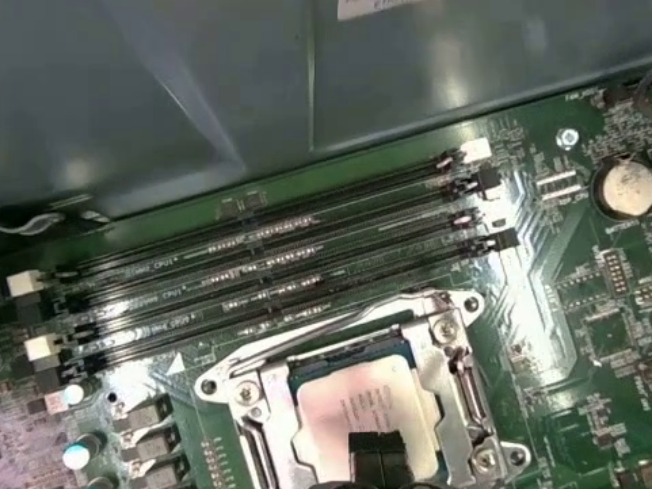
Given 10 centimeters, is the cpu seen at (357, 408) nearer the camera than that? No
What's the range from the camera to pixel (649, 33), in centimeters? ~15.3 centimeters
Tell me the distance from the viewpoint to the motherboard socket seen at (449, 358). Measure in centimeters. ~18.0 centimeters
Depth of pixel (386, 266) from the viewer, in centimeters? ~18.5 centimeters
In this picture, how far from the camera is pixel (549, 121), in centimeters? ~19.1 centimeters
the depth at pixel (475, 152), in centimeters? ~17.2 centimeters
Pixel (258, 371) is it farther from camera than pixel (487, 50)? Yes
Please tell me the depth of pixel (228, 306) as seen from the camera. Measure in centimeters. ~18.4 centimeters
